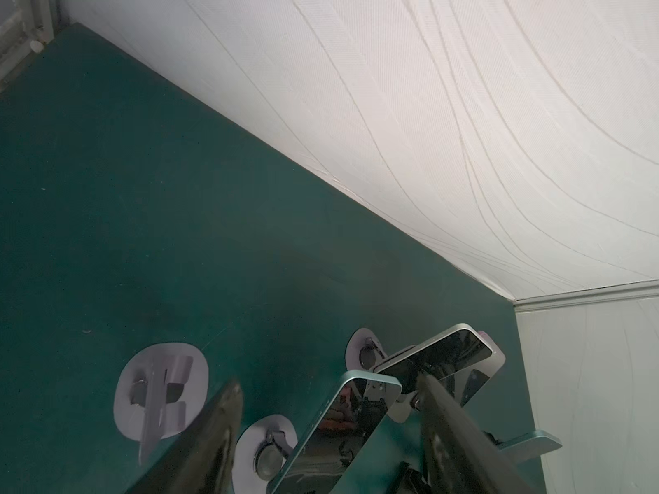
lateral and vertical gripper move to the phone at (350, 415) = 0.022 m right, 0.155 m down
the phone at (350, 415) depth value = 0.244 m
